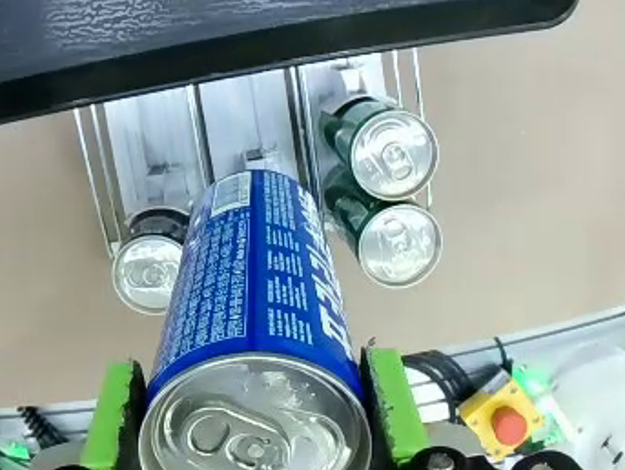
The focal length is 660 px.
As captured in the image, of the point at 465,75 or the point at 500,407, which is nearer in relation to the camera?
the point at 465,75

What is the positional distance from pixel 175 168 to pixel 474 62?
0.822ft

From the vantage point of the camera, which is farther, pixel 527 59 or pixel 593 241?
pixel 593 241

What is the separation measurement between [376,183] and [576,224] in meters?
0.28

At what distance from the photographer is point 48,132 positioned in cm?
47.4

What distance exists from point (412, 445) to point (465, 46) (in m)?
0.44

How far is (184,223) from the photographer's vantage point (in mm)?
419

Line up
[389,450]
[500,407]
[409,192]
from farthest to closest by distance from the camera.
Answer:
[500,407], [409,192], [389,450]

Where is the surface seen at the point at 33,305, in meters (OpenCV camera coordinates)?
(-0.230, 0.060, 0.514)

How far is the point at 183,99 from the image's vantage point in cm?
47.8

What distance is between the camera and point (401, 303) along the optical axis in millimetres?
562

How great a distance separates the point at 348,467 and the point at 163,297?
27.9cm

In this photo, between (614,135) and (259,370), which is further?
(614,135)

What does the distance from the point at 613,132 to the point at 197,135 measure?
361 millimetres

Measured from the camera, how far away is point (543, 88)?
524 millimetres

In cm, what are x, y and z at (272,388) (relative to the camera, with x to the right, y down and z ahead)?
(-0.7, 3.1, 13.0)

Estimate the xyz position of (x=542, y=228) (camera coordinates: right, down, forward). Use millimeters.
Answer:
(203, -4, 561)

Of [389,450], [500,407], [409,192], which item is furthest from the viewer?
[500,407]

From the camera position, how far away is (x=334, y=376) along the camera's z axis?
0.13 m

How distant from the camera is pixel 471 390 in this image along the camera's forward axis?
2.538ft

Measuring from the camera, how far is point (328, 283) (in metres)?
0.17

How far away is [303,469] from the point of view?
132mm

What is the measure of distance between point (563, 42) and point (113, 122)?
1.223 feet
